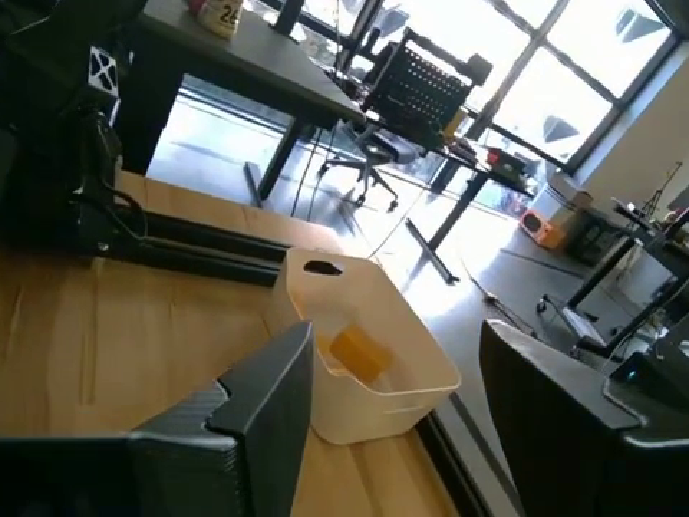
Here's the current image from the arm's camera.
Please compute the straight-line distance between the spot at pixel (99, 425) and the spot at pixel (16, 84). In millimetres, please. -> 258 millimetres.
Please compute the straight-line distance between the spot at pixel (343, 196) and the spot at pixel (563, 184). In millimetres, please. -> 2921 millimetres.
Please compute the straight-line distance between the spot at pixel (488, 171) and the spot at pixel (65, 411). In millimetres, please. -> 2750 millimetres.
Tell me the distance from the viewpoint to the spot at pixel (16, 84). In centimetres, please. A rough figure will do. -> 35 centimetres.
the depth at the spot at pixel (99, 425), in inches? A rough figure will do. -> 13 inches.
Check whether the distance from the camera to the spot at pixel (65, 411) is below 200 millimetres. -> No.
